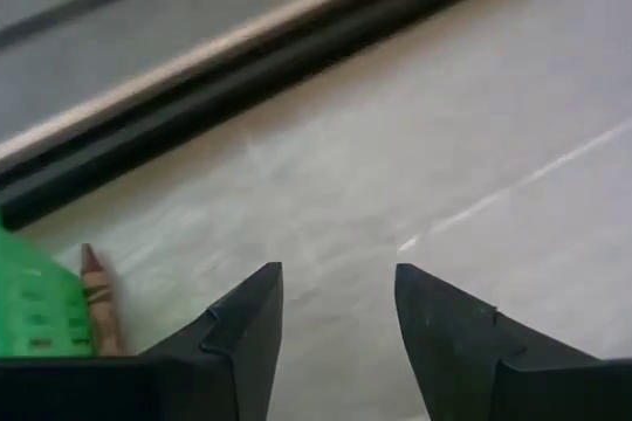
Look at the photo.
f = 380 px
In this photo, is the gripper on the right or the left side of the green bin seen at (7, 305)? right
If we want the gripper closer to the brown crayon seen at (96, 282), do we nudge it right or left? left
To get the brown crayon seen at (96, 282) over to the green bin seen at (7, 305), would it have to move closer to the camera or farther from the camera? closer
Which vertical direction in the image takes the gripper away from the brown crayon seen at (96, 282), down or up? up
